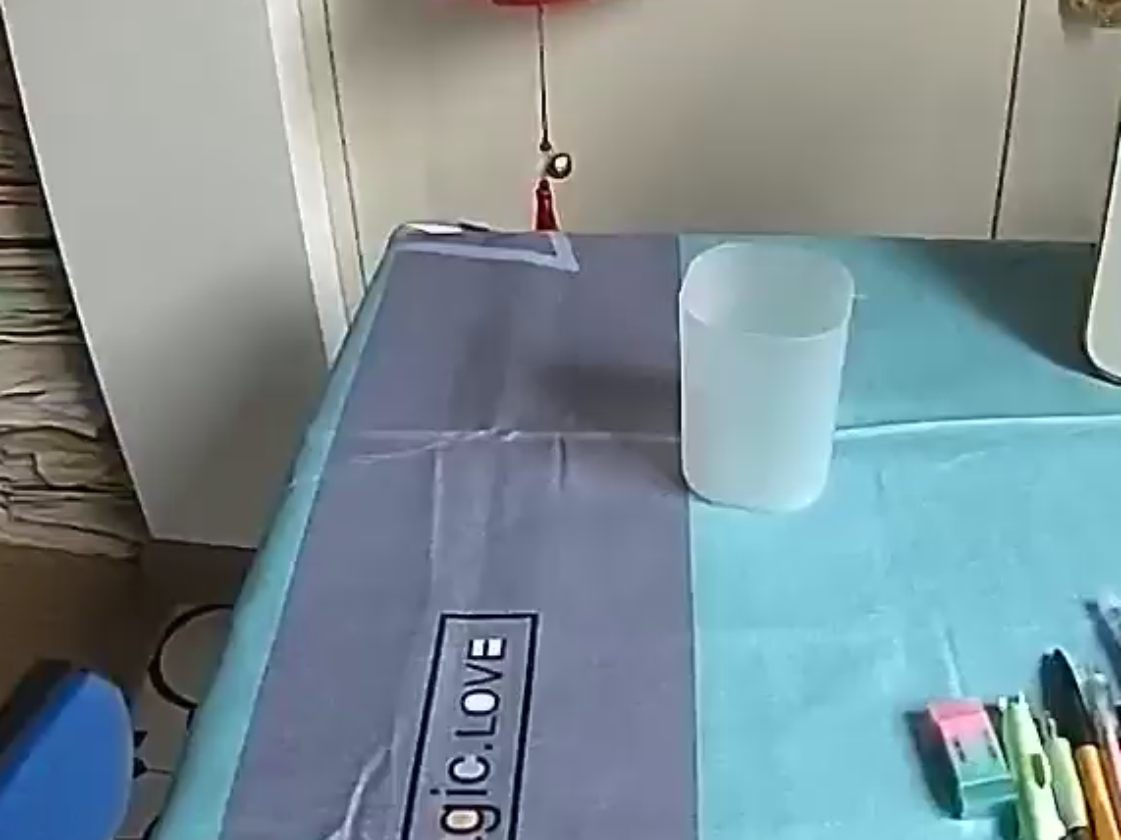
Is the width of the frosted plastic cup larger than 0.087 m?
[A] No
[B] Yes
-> A
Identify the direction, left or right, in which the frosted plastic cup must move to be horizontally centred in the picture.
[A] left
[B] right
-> A
